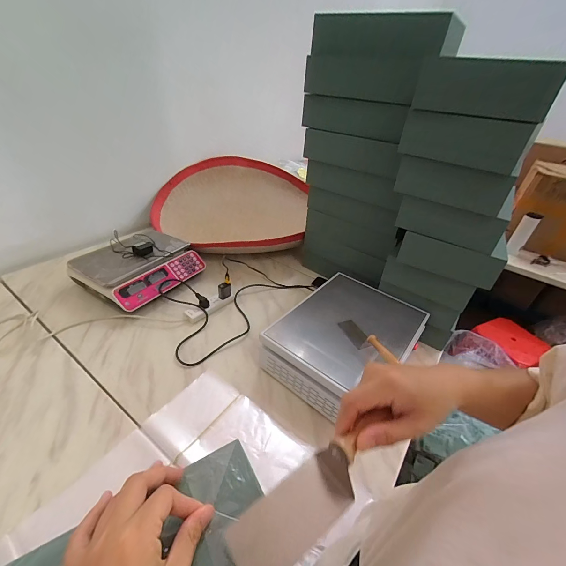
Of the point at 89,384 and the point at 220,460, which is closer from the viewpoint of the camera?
the point at 220,460

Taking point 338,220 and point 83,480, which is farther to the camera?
point 338,220

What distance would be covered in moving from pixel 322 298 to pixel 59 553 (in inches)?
28.51

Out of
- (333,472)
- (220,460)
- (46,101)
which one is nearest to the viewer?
(333,472)

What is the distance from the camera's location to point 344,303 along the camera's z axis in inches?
34.00

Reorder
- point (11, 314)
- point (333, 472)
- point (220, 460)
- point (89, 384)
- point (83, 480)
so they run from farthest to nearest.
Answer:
point (11, 314) > point (89, 384) > point (83, 480) > point (220, 460) > point (333, 472)

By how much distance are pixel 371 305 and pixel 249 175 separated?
1068 mm

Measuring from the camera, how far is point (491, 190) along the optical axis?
1.991ft

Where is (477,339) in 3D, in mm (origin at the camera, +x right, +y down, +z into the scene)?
(809, 235, 1201)

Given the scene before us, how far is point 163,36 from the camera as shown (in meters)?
1.13

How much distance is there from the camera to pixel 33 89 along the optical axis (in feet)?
3.54

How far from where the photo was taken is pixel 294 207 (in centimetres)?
152.7

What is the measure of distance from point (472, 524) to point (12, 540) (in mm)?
693

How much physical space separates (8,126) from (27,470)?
3.924 ft

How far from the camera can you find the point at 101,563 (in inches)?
7.01

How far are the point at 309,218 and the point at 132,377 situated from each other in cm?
77.0

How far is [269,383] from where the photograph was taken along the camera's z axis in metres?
0.78

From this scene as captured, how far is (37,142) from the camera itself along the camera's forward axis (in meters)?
1.12

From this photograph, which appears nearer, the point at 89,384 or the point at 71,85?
the point at 89,384

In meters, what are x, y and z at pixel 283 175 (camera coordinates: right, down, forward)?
(0.001, -0.602, 1.612)

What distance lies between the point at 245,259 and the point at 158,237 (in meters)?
0.34

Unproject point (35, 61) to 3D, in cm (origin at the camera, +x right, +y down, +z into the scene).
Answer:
(-90.0, -80.5, 104.7)

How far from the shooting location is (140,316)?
0.90 m
